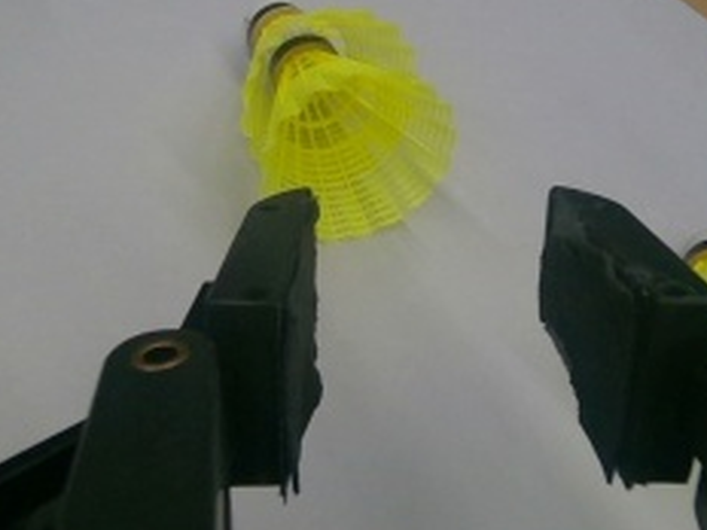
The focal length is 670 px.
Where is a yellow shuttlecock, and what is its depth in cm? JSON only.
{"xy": [348, 129], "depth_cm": 24.4}
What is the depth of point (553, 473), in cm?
19.0
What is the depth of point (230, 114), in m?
0.254
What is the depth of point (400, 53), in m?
0.224
